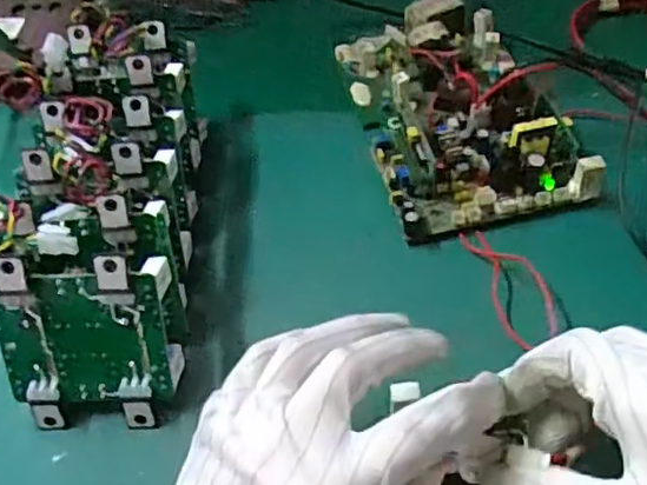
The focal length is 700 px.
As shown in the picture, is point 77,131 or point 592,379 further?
point 77,131

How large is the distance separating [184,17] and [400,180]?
24.4 centimetres

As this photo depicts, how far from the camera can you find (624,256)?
396mm

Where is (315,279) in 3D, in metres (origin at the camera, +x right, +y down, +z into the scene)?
(-0.005, 0.022, 0.416)

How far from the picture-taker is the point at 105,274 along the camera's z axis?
1.062 feet

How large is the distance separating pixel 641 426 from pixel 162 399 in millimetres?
227

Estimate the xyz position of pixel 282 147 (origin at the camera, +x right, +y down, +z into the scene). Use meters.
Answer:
(-0.029, -0.066, 0.483)

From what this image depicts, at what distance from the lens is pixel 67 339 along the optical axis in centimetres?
34.9

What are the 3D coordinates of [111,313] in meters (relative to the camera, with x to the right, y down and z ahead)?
(-0.103, 0.035, 0.338)

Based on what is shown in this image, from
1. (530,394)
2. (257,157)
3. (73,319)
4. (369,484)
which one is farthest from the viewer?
(257,157)

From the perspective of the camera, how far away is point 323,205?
1.469 ft

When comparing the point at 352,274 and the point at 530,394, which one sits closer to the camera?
the point at 530,394

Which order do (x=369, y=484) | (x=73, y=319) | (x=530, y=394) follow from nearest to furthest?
1. (x=369, y=484)
2. (x=530, y=394)
3. (x=73, y=319)

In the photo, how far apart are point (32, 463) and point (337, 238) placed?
0.209 metres

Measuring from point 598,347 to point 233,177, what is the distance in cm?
27.6

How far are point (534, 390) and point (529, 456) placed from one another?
0.029 meters

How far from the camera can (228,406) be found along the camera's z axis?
28.3cm

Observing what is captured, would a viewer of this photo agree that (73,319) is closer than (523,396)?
No

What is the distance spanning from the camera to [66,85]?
410 mm

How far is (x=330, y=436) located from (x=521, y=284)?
0.190 meters

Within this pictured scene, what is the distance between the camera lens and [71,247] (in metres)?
0.328

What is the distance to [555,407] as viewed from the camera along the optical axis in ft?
0.959

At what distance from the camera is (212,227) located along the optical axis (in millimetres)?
444
